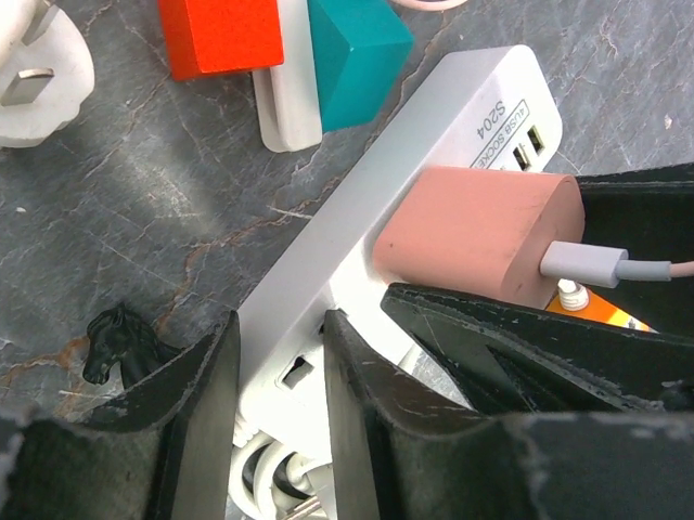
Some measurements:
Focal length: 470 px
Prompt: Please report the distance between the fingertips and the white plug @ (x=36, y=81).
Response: Around 92 millimeters, I'd say.

